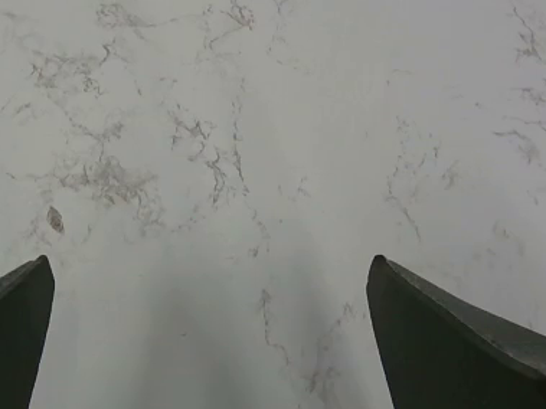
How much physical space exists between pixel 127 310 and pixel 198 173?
0.219ft

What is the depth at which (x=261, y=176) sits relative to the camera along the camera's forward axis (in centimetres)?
24.4

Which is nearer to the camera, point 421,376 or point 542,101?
point 421,376

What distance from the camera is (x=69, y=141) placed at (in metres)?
0.245

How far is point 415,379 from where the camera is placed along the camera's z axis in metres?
0.121

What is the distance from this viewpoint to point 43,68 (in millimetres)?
265

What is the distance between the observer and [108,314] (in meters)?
0.207

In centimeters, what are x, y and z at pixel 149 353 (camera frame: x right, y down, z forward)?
(-4.5, 5.4, 20.1)

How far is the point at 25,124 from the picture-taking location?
0.247 meters

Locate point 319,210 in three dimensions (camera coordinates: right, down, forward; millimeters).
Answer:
(19, 3, 237)

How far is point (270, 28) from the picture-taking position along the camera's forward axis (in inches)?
11.43

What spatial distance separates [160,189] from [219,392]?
0.286 feet

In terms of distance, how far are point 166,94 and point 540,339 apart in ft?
0.670

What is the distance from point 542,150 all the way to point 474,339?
19.4 cm

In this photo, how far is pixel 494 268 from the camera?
0.757 feet

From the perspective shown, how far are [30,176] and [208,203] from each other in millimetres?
78

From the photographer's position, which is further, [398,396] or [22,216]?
[22,216]

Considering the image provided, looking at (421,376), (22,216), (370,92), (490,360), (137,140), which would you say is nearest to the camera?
(490,360)

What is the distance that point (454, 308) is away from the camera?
110mm

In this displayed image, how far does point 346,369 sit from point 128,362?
0.078m

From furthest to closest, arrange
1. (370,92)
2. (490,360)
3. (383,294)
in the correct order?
1. (370,92)
2. (383,294)
3. (490,360)

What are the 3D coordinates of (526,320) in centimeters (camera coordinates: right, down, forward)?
(9.4, 4.3, 22.0)

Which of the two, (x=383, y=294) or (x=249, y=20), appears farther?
(x=249, y=20)
